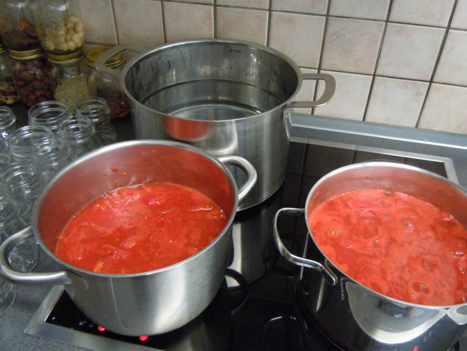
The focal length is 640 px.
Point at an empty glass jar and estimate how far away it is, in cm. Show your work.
Position in the image: (98, 119)
Endpoints: (85, 98), (112, 143)
Apparent size = √((112 − 85)² + (143 − 98)²) = 52 px
Physical size ≈ 9.1 cm
Distance = focal length × physical size ÷ apparent size = 640 × 9.1 ÷ 52 = 112.0 cm
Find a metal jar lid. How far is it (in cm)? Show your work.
Position in the image: (109, 61)
Endpoints: (85, 54), (124, 60)
Apparent size = √((124 − 85)² + (60 − 54)²) = 39 px
Physical size ≈ 6.7 cm
Distance = focal length × physical size ÷ apparent size = 640 × 6.7 ÷ 39 = 109.9 cm
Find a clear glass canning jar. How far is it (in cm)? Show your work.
Position in the image: (108, 82)
Endpoints: (95, 48), (120, 117)
Apparent size = √((120 − 95)² + (117 − 48)²) = 73 px
Physical size ≈ 13.1 cm
Distance = focal length × physical size ÷ apparent size = 640 × 13.1 ÷ 73 = 114.8 cm
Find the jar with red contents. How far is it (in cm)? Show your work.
Position in the image: (32, 76)
Endpoints: (25, 51), (38, 102)
Apparent size = √((38 − 25)² + (102 − 51)²) = 53 px
Physical size ≈ 9.5 cm
Distance = focal length × physical size ÷ apparent size = 640 × 9.5 ÷ 53 = 114.7 cm
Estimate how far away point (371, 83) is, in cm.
109.0
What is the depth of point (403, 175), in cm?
93.8
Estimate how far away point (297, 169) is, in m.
1.092
